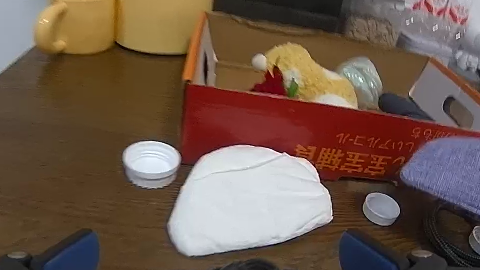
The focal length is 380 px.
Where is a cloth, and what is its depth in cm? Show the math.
Location: (246, 196)
Endpoints: (173, 207), (322, 184)
Apparent span = √((322 - 173)² + (207 - 184)²) = 151 px
Real span ≈ 10.5 cm
Distance from the camera = focal length · real span / apparent span = 380 · 10.5 / 151 = 26.4 cm
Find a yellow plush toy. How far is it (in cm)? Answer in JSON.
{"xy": [318, 84], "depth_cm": 33.2}
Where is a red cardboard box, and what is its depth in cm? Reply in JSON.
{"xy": [344, 141], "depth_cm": 28.1}
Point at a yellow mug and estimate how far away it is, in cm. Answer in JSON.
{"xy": [77, 23], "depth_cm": 44.8}
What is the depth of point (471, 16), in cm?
69.4
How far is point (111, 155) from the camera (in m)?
0.298
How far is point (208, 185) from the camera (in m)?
0.246
